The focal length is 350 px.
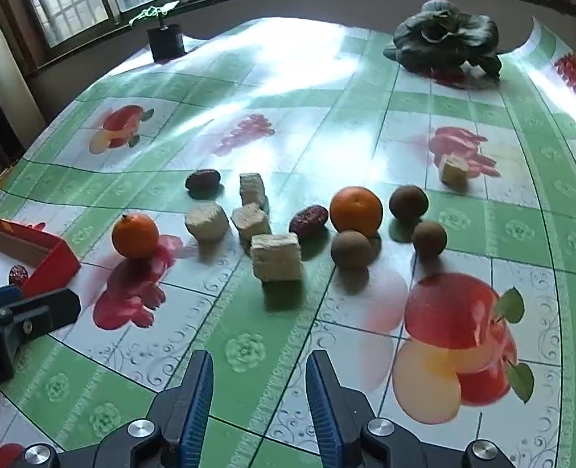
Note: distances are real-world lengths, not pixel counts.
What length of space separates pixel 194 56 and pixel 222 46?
0.157 ft

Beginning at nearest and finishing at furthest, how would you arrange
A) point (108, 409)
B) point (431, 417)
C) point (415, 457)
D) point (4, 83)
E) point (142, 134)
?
1. point (415, 457)
2. point (431, 417)
3. point (108, 409)
4. point (142, 134)
5. point (4, 83)

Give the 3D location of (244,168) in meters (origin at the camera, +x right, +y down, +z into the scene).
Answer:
(-0.038, -0.059, 0.306)

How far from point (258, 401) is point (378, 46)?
1.820 ft

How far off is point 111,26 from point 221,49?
142.0cm

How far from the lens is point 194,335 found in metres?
0.188

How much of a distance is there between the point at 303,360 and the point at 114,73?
1.940 feet

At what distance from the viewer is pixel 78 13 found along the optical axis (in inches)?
58.48

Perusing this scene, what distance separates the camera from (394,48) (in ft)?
1.571

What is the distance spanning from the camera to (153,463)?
0.203 feet

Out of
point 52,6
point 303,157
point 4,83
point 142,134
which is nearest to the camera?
point 303,157

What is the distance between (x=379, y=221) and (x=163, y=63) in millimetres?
466

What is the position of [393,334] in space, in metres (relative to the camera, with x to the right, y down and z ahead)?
(0.055, 0.050, 0.170)

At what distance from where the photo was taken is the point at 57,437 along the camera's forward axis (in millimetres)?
144

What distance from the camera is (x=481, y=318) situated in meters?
0.166

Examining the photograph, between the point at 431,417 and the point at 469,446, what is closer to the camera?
the point at 469,446

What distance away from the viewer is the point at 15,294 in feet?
0.555

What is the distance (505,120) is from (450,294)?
0.258 m

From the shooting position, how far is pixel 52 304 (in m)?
0.136

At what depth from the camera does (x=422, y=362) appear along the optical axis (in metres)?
0.156

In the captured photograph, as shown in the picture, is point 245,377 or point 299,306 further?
point 299,306

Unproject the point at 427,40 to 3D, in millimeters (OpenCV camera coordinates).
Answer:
(197, -271, 408)

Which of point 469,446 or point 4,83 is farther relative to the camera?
point 4,83
